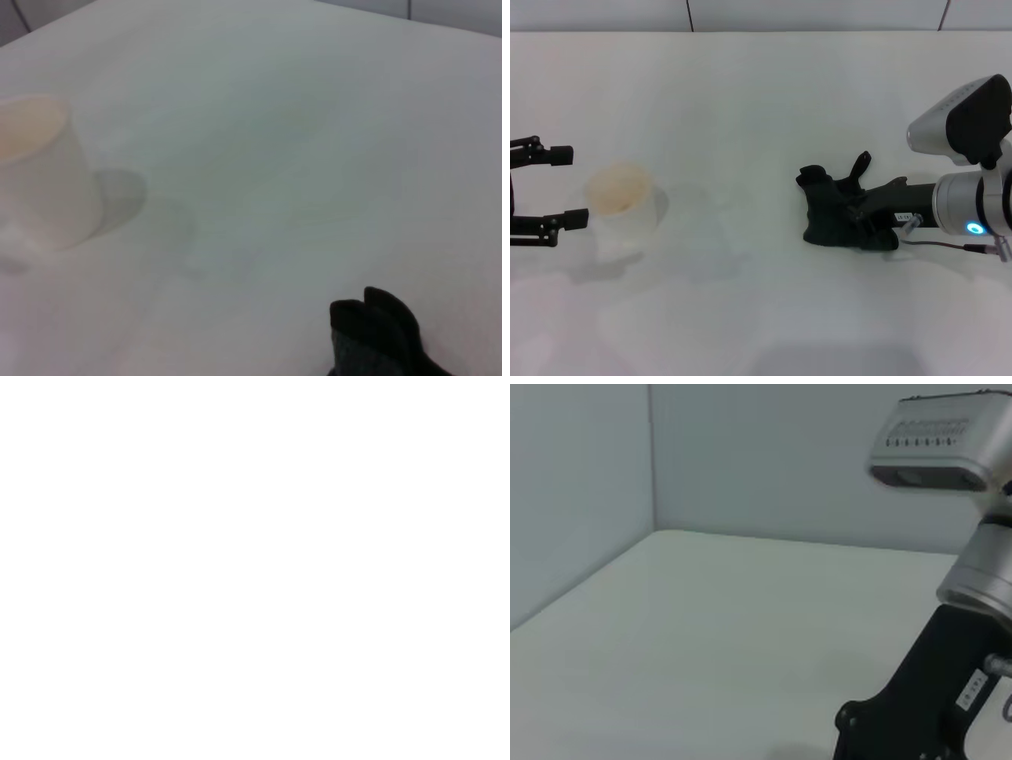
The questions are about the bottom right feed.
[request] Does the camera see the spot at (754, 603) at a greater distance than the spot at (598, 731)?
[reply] Yep
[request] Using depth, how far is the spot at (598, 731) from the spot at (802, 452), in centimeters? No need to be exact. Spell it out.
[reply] Forty-six centimetres
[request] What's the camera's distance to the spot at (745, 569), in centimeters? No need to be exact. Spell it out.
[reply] Ninety-five centimetres
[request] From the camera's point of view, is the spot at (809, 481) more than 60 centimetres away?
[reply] Yep
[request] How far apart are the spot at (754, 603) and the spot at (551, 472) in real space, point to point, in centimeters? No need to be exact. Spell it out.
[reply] Twenty-three centimetres
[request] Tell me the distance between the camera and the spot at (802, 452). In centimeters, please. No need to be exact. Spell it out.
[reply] Ninety-nine centimetres
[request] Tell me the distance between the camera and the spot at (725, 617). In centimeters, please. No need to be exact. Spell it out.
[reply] Eighty-three centimetres
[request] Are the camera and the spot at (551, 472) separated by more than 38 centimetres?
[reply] Yep
